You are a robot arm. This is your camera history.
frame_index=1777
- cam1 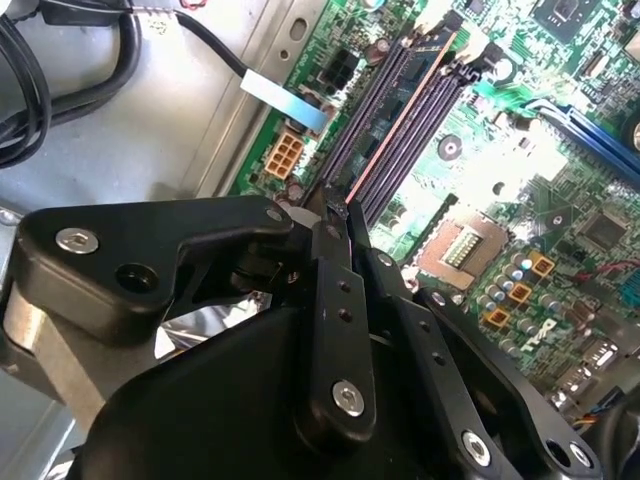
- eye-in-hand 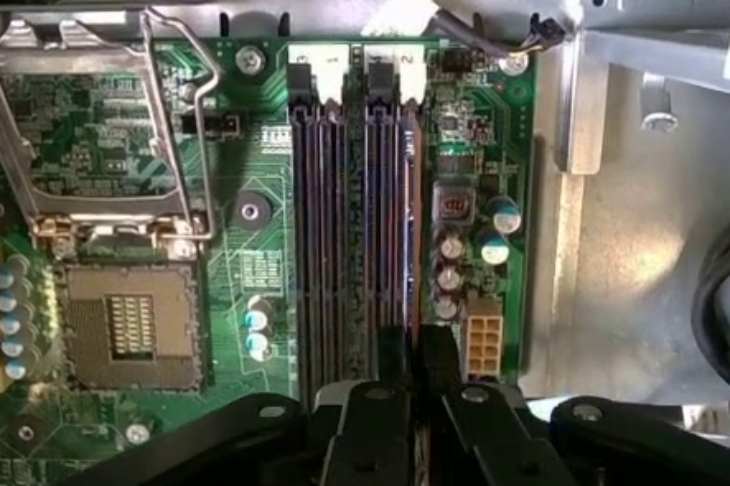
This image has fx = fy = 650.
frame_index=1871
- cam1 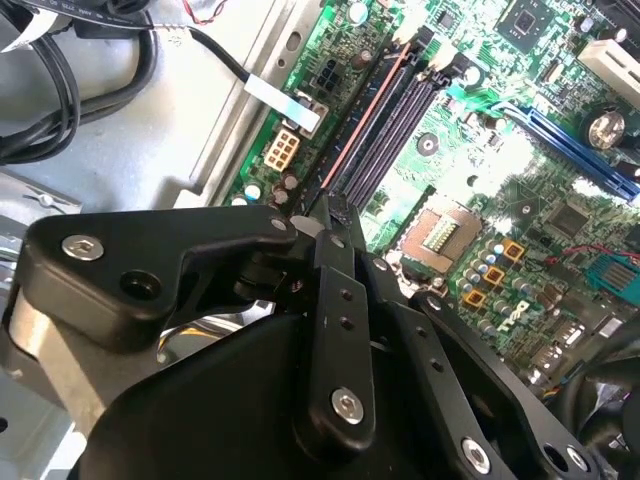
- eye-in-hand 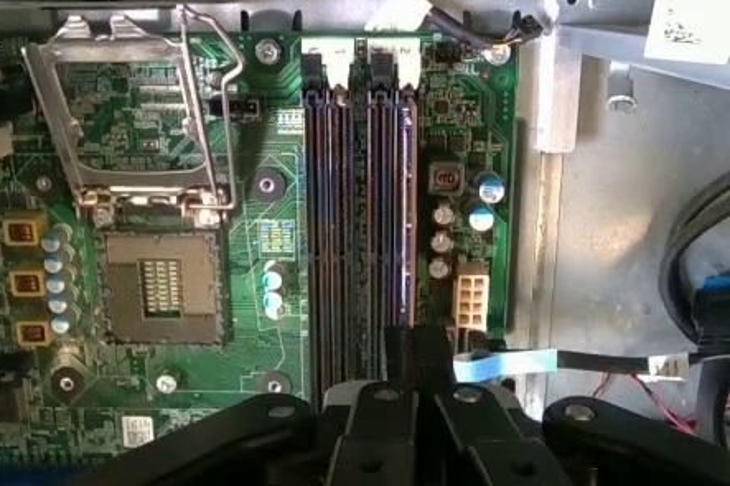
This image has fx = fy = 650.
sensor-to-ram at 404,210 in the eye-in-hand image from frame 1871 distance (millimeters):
205
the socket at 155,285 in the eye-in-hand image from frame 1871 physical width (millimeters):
39
